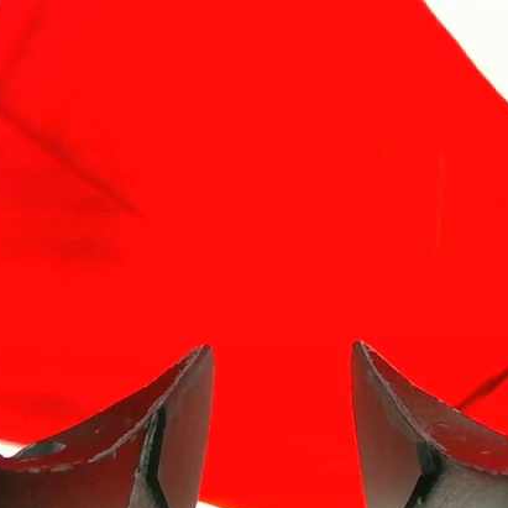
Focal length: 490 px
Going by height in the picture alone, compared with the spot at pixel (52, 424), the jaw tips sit higher.
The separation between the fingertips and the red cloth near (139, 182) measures 4.8 inches.
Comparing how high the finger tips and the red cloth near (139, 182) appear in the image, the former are lower.
